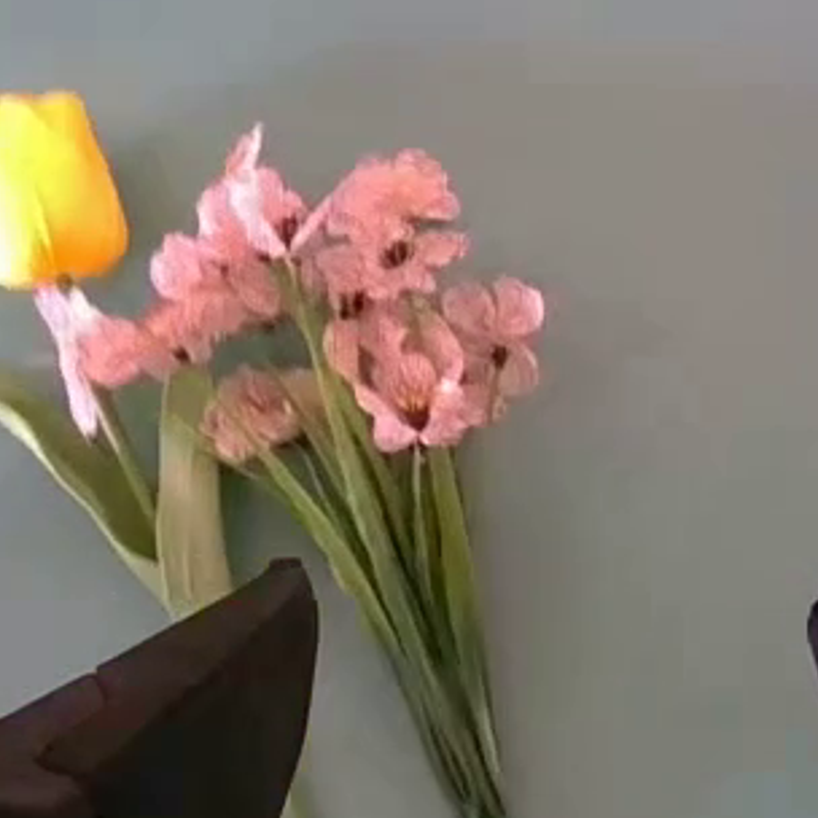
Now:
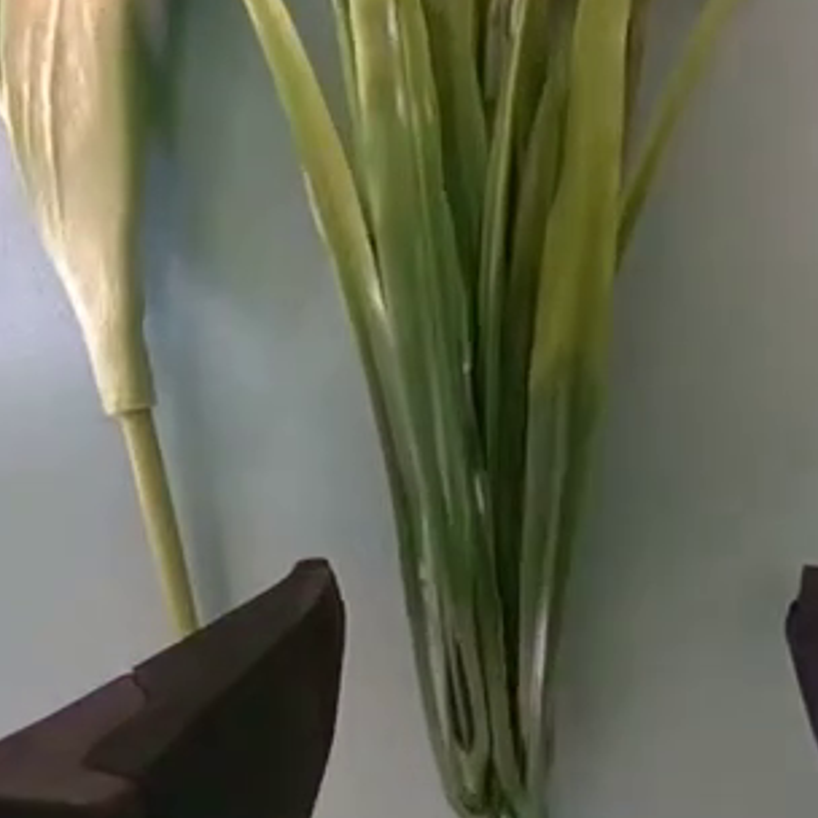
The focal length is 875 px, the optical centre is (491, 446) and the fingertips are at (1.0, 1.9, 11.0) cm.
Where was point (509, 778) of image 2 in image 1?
[496, 815]
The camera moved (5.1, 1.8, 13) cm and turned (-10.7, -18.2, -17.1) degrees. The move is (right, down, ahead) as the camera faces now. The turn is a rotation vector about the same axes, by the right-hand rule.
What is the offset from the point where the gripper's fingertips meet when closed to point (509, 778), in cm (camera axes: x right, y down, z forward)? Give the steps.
In image 1: (496, 815)
Lens distortion: small
With the camera's turn undone = (496, 815) rotated by (10.7, 18.2, 17.1) degrees = (686, 671)
Parallax in x = 686 - 509 = 177 px
Pixels from centre = 686 - 491 = 195 px
Depth = (focal length · move right - pixels from centre · move ahead) / parallax = (875 · 5.1 - 195 · 13) / 177 = (4462.5 - 2535) / 177 = 1927.5 / 177 = 10.9 cm
Right of the camera = (x - centre x) · depth / focal length = (509 - 491) · 10.9 / 875 = 0.2 cm
Down from the camera = (y - centre y) · depth / focal length = (778 - 446) · 10.9 / 875 = 4.1 cm
From the fingertips = (right, down, depth) - fingertips = (0.2, 4.1, 10.9) - (1.0, 1.9, 11.0) = (-0.8, 2.2, -0.1) cm
Between the fingers? no
